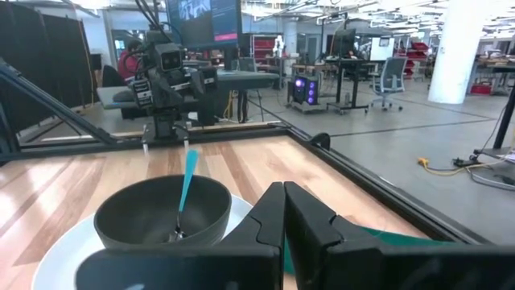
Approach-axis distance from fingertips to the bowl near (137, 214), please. Close to 19 cm.
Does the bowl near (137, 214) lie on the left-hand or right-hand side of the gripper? Left for the bowl near (137, 214).
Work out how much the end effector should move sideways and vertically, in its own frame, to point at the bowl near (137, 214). Move the gripper 17 cm left and 15 cm down.
